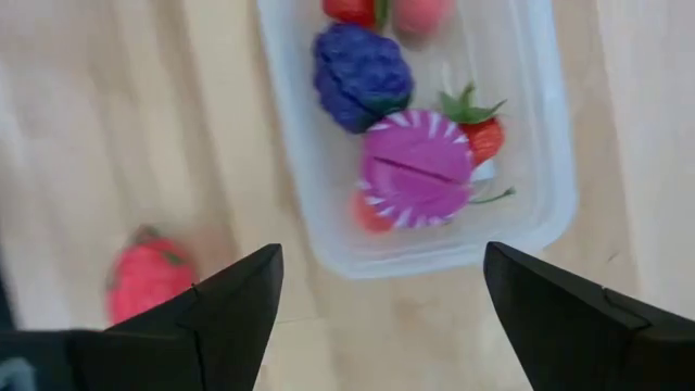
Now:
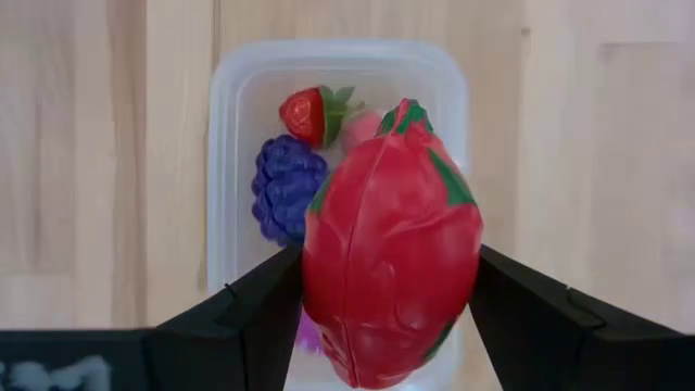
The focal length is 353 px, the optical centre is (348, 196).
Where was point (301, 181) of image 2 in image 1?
[363, 54]
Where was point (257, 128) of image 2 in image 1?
[303, 33]
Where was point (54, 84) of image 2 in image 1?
[106, 44]
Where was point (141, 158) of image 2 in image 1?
[199, 93]
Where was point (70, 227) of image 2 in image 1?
[150, 177]
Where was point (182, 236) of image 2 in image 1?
[254, 160]
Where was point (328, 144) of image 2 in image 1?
[381, 17]
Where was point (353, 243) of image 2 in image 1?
moved
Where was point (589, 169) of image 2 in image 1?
out of view
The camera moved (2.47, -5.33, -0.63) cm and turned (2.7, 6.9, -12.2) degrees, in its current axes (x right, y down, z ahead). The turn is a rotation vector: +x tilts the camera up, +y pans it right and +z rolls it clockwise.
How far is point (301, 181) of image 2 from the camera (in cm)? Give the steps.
Same point in image 1: (363, 54)
Lens distortion: small
Without the rotation = (363, 54) rotated by (-2.7, -6.9, 12.2) degrees = (348, 75)
Disparity in y = 75 − 181 = -106 px
Pixels from centre = 75 − 196 = -121 px
Depth = (focal length × move down − pixels from centre × move ahead) / disparity = (353 × (-5.33) − (-121) × (-0.63)) / (-106) = (-1881.49 − 76.23) / (-106) = -1957.72 / (-106) = 18.5 cm
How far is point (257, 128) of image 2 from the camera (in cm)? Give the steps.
Same point in image 1: (303, 33)
Lens distortion: small
Without the rotation = (303, 33) rotated by (-2.7, -6.9, 12.2) degrees = (295, 40)
Disparity in y = 40 − 128 = -88 px
Pixels from centre = 40 − 196 = -156 px
Depth = (focal length × move down − pixels from centre × move ahead) / disparity = (353 × (-5.33) − (-156) × (-0.63)) / (-88) = (-1881.49 − 98.28) / (-88) = -1979.77 / (-88) = 22.5 cm
